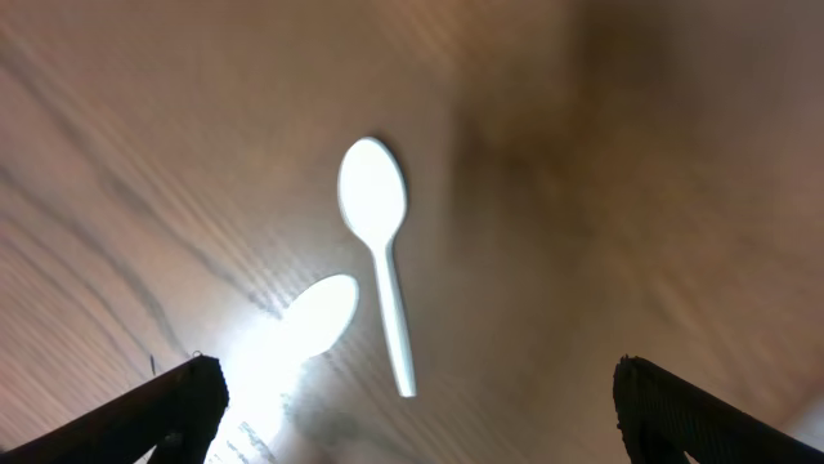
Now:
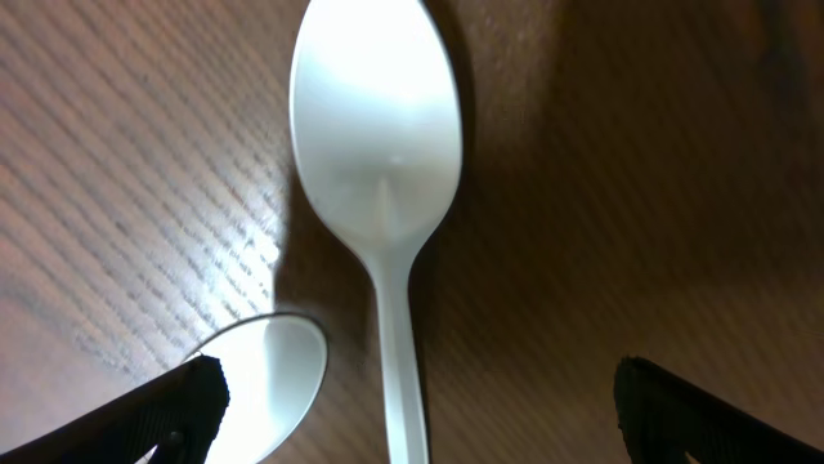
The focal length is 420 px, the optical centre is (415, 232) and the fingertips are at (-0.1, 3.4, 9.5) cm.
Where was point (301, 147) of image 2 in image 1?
[341, 201]
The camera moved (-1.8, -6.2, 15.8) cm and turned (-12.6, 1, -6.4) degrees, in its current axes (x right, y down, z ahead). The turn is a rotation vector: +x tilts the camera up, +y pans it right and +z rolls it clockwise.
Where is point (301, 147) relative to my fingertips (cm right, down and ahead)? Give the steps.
Same point in image 1: (341, 201)
Lens distortion: small
With the camera's turn undone = (341, 201) rotated by (12.6, -1, 6.4) degrees = (339, 96)
Shift in y = 96 - 147 = -51 px
Pixels from centre = 96 - 232 = -136 px
Depth = (focal length * move down - pixels from centre * move ahead) / shift = (420 * (-6.2) - (-136) * 15.8) / (-51) = (-2604 - (-2148.8)) / (-51) = -455.2 / (-51) = 8.9 cm
Right of the camera = (x - centre x) * depth / focal length = (301 - 415) * 8.9 / 420 = -2.4 cm
Down from the camera = (y - centre y) * depth / focal length = (147 - 232) * 8.9 / 420 = -1.8 cm
Offset = (right, down, depth) - fingertips = (-2.4, -1.8, 8.9) - (-0.1, 3.4, 9.5) = (-2.3, -5.2, -0.6) cm
Would closing now pinch that exact spot? no
